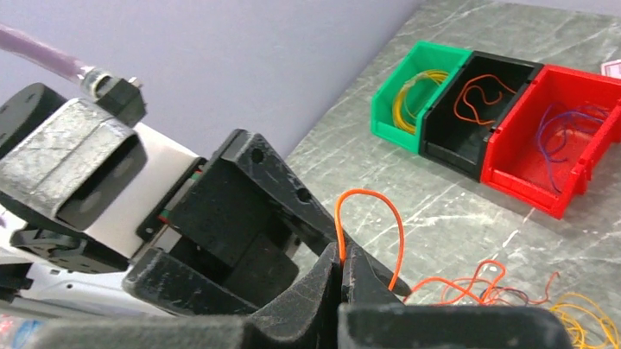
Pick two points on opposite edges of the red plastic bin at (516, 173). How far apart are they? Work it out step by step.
Real size ≈ 18.3 cm
Opposite edges: (515, 196), (600, 75)
Size in pixels = √((600 - 515)² + (196 - 75)²) = 148 px
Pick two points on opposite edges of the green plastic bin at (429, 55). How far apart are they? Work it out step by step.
Real size ≈ 18.6 cm
Opposite edges: (387, 140), (438, 44)
Size in pixels = √((438 - 387)² + (140 - 44)²) = 109 px
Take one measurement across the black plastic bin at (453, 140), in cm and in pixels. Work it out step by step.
Real size ≈ 18.4 cm
Opposite edges: (442, 163), (502, 56)
Size in pixels = √((502 - 442)² + (163 - 56)²) = 123 px
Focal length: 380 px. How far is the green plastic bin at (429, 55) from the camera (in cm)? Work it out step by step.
Depth = focal length × real size / size in pixels = 380 × 18.6 / 109 = 64.8 cm
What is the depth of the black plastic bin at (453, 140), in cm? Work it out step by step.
Depth = focal length × real size / size in pixels = 380 × 18.4 / 123 = 56.8 cm
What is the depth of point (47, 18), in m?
0.52
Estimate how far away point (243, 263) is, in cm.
20.2
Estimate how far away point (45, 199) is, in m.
0.13
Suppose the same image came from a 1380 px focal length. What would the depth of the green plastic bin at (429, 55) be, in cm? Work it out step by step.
Depth = focal length × real size / size in pixels = 1380 × 18.6 / 109 = 235.5 cm
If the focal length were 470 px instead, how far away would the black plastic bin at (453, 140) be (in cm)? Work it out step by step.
Depth = focal length × real size / size in pixels = 470 × 18.4 / 123 = 70.3 cm
